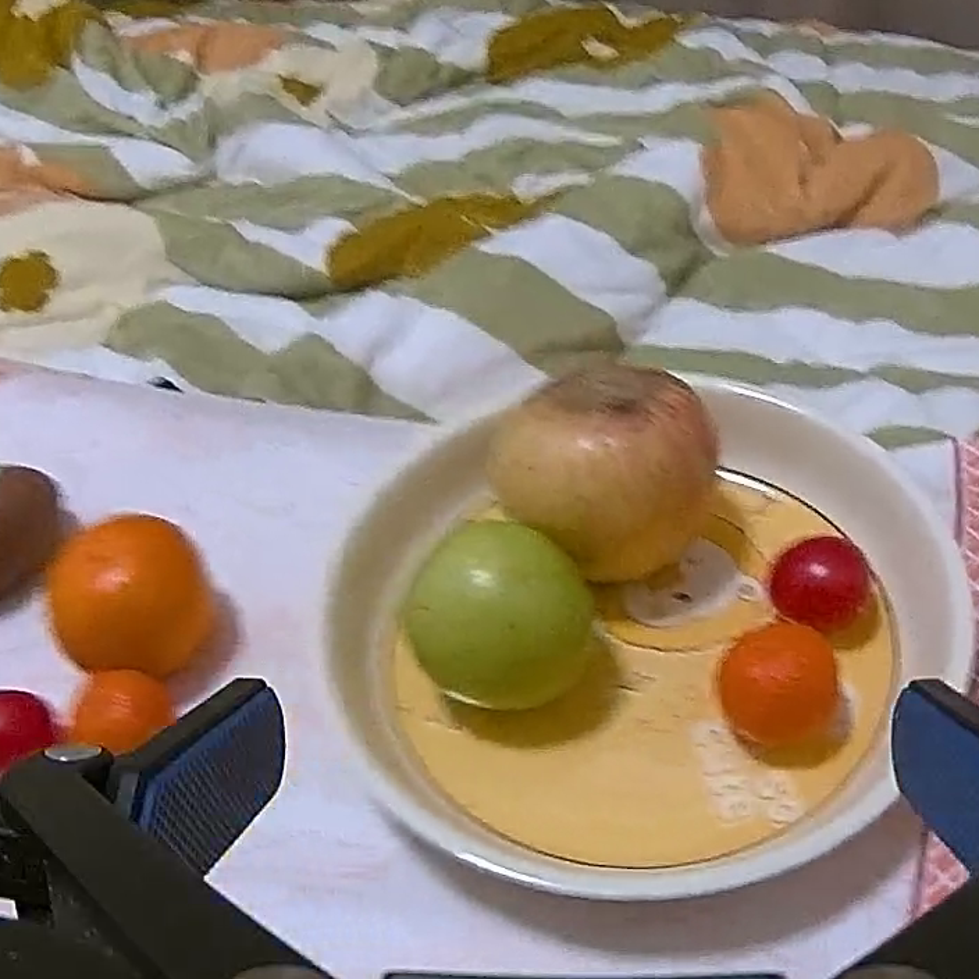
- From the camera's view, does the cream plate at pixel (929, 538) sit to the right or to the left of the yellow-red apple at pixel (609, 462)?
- Right.
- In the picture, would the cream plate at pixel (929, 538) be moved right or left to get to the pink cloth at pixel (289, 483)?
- Left.
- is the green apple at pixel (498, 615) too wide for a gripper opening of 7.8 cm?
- Nope.
